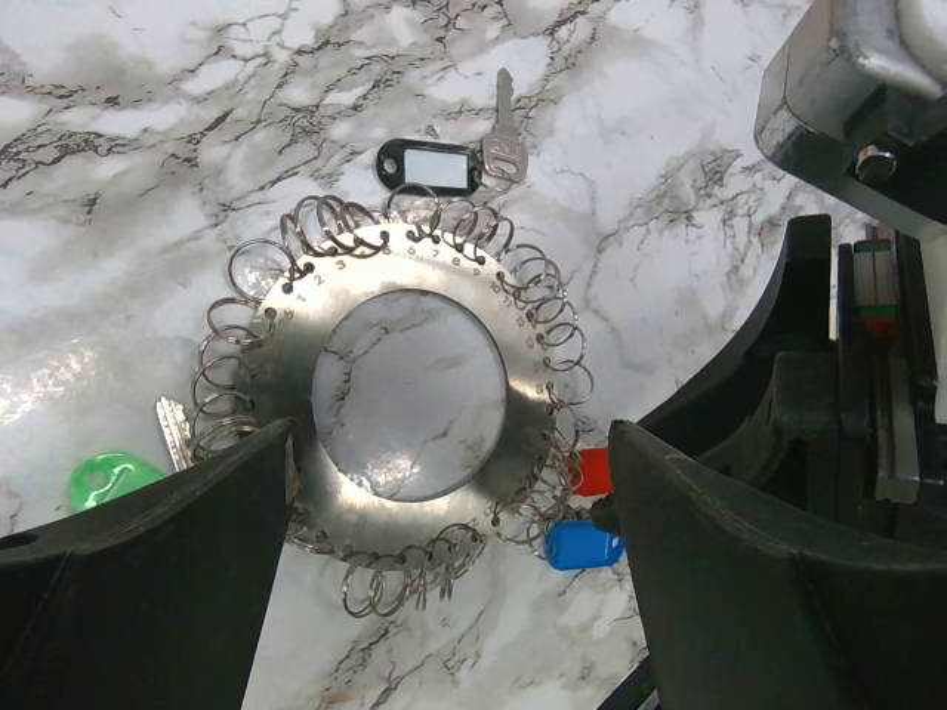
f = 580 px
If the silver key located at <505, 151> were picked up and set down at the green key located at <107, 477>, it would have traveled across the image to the left.
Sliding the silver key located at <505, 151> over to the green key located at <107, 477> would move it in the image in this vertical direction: down.
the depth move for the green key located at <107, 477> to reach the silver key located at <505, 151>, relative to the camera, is farther
